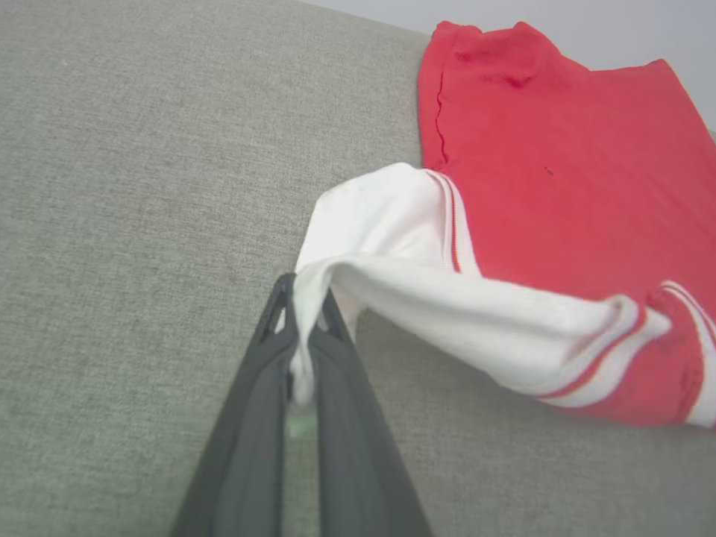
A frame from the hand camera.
pixel [111, 63]-pixel [423, 385] closer to camera	pixel [423, 385]
the white sleeve at [380, 216]/pixel [418, 114] closer to camera	the white sleeve at [380, 216]
pixel [196, 33] vs pixel [202, 203] nearer	pixel [202, 203]
